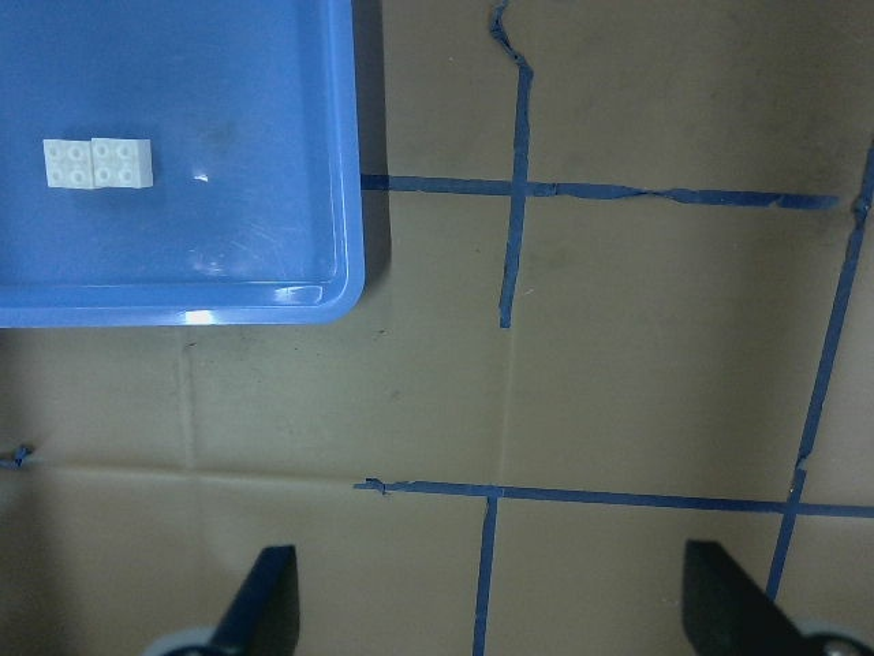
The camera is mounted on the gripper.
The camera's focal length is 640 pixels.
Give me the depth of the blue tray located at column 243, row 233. Around 46.3 cm.
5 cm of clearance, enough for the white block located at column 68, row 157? yes
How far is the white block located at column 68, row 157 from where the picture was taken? 43.3 cm from the camera.
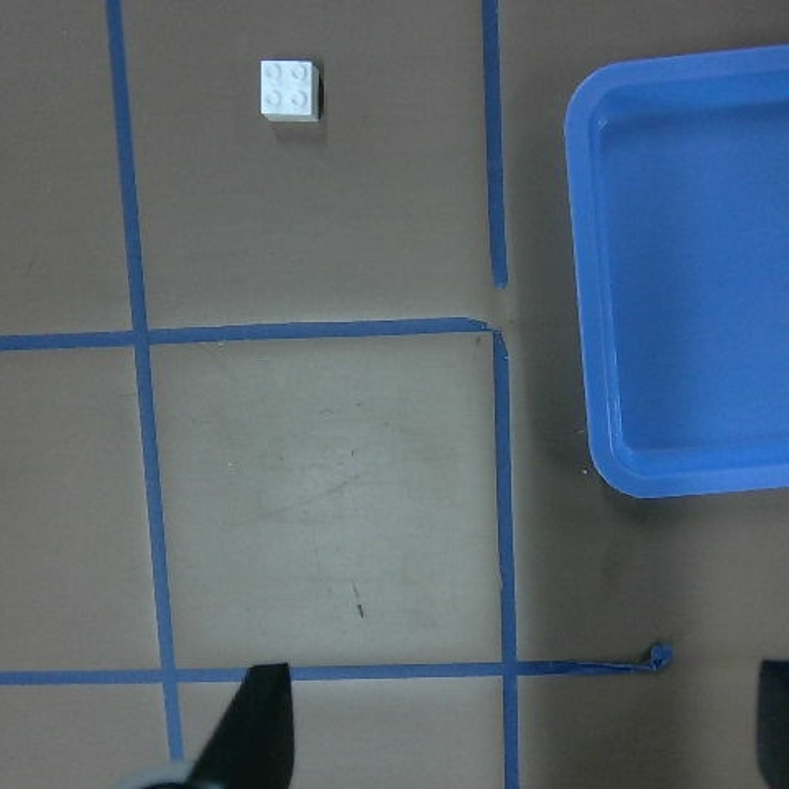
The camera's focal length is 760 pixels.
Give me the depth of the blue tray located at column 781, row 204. Around 48.8 cm.
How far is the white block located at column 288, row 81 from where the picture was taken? 47.3 cm from the camera.
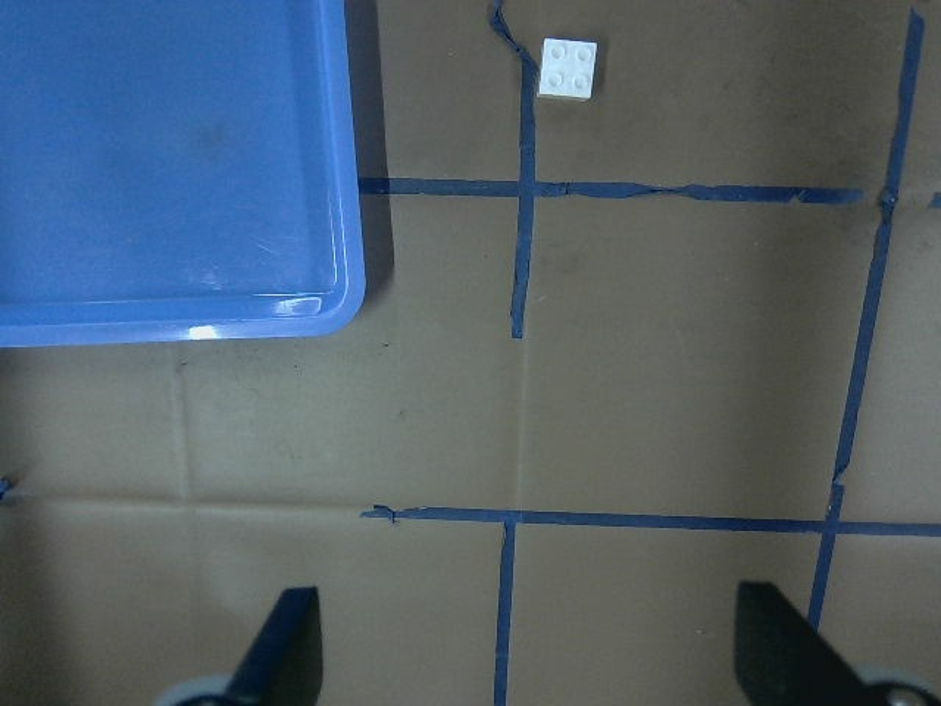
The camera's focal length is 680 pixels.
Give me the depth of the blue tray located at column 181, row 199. Around 46.4 cm.
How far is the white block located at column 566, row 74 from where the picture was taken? 41.7 cm from the camera.
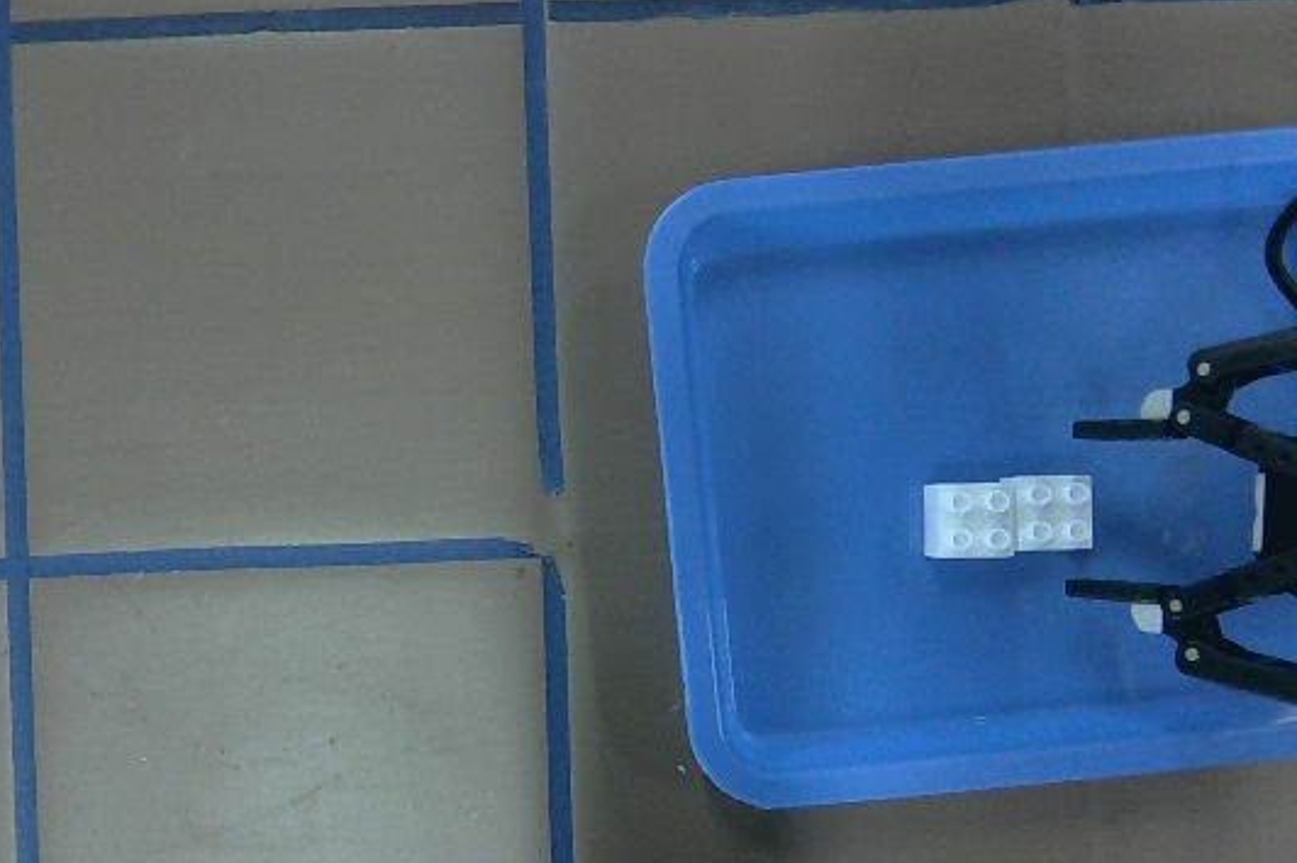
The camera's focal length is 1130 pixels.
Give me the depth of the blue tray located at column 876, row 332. Around 50.7 cm.
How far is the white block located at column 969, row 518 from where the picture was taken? 48.6 cm from the camera.
